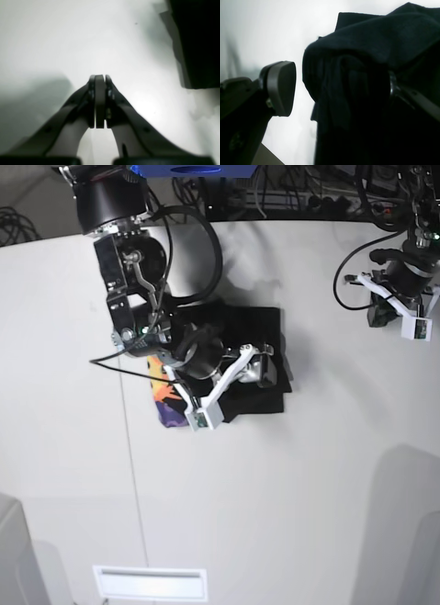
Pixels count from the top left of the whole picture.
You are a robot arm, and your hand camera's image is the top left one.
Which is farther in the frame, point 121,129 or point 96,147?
point 96,147

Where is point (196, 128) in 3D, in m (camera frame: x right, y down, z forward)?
(0.121, 0.065, 0.185)

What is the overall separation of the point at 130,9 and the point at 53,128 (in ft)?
0.624

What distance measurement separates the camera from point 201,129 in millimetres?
186

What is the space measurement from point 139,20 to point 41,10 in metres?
0.137

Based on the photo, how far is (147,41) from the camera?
186 mm

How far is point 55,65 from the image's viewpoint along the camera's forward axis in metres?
0.155

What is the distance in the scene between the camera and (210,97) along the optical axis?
0.639 ft

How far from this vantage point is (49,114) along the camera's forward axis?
147 mm

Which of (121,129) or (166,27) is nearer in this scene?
(121,129)

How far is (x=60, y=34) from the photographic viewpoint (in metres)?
0.161

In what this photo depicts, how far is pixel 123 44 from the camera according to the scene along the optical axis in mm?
177

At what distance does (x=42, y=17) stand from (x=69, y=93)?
10.8cm

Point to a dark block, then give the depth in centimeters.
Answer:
(206,43), 19.7 centimeters

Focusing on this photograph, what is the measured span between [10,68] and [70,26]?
3.67 inches

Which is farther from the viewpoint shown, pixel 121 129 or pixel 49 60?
pixel 49 60

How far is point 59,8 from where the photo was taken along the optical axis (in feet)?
0.538

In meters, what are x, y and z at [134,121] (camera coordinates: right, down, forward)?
(0.013, 0.021, 0.069)
